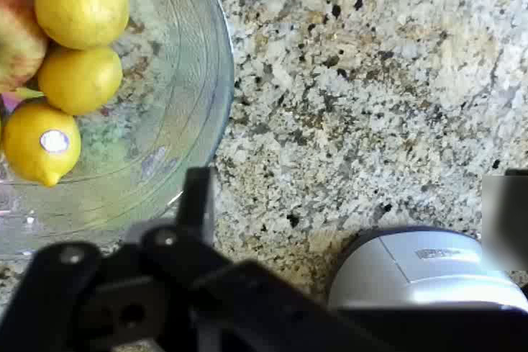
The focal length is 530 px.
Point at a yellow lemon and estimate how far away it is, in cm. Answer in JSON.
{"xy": [41, 141], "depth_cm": 40.0}
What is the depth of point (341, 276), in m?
0.597
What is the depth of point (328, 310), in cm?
8.6
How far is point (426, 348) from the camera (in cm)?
8.7
